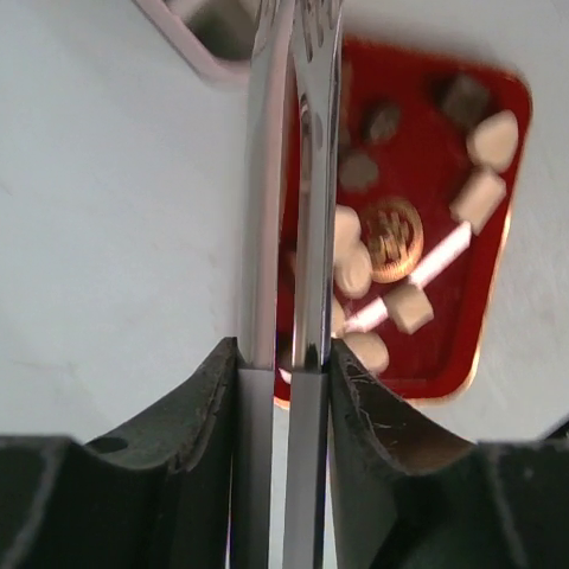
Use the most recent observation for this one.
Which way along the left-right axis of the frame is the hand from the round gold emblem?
left

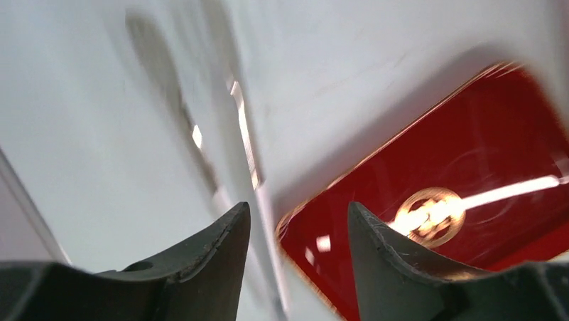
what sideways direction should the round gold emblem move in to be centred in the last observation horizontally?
left

